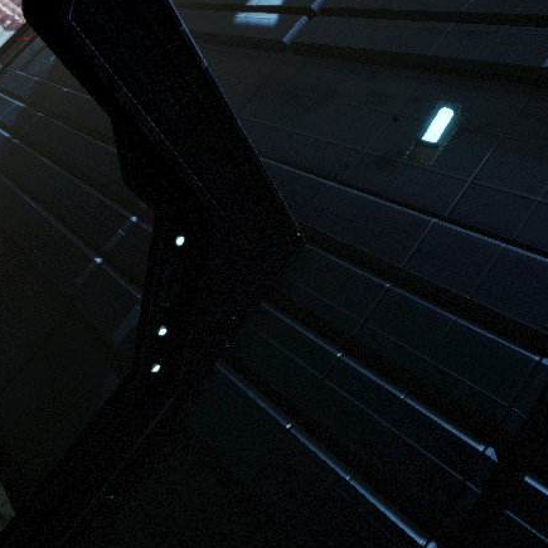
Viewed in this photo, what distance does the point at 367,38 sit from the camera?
22.1 feet

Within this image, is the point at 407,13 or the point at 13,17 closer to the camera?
the point at 407,13

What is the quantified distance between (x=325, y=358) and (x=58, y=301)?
16.2ft

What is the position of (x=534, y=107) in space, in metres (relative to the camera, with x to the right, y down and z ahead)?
(3.22, -2.06, 5.19)

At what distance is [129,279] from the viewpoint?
6430 millimetres

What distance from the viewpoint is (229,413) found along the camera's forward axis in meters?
4.48

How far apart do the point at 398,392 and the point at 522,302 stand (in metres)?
1.45

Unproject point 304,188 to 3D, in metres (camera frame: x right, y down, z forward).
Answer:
(0.41, -1.19, 5.67)

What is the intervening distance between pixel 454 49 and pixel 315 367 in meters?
4.91

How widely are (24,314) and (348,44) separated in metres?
7.29

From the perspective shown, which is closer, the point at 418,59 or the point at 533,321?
the point at 533,321

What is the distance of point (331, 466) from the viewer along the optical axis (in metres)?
3.86

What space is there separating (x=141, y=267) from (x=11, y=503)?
3529 mm

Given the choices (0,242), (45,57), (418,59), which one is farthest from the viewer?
(45,57)

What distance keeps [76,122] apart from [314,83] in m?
5.87

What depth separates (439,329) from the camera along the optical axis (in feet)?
13.5

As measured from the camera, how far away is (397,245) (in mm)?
4728

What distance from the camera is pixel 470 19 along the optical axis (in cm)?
613

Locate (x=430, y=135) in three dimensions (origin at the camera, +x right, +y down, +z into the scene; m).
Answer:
(2.05, -1.83, 5.45)

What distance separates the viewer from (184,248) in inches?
156

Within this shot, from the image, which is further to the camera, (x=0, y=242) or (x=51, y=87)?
(x=51, y=87)

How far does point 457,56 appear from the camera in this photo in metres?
5.79

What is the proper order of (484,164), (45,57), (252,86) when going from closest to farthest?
1. (484,164)
2. (252,86)
3. (45,57)
